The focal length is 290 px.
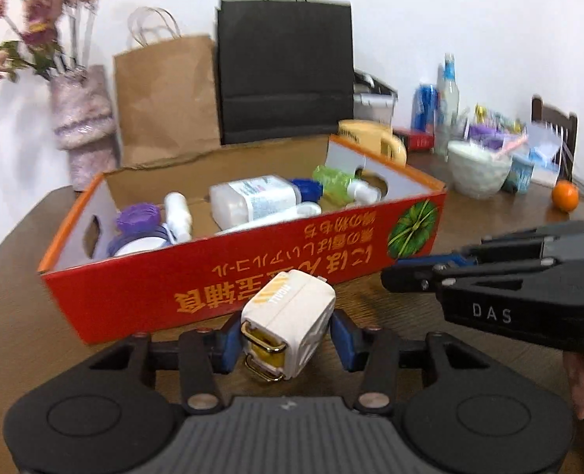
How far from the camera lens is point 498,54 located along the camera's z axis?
0.628 meters

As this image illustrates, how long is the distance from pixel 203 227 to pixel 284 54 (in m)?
0.348

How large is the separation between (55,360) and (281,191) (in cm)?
26.2

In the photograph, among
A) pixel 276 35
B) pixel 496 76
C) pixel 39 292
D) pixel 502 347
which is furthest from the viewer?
pixel 496 76

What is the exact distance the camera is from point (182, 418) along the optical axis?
2.10 inches

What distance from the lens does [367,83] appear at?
1.715 ft

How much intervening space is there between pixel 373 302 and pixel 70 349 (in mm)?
241

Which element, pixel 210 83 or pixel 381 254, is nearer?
pixel 381 254

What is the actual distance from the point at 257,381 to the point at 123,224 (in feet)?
0.775

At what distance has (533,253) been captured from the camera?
13.1 cm

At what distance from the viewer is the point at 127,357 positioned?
0.268ft

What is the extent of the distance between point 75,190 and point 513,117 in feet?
4.265

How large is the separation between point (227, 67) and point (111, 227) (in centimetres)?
32.9

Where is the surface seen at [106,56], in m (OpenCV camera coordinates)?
(-0.379, -0.375, 0.425)

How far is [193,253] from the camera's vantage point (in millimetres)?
166

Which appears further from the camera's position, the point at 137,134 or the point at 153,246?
the point at 137,134

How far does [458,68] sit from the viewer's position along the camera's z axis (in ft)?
2.083

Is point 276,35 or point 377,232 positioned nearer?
point 377,232

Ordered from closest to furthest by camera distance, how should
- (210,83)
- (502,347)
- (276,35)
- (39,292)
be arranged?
1. (502,347)
2. (39,292)
3. (276,35)
4. (210,83)

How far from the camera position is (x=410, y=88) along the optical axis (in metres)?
0.645

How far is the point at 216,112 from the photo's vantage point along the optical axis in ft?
1.620

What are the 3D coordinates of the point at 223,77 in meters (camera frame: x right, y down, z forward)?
(-0.117, -0.276, 0.443)

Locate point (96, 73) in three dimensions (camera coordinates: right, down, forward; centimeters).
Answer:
(-34.8, -29.6, 37.4)
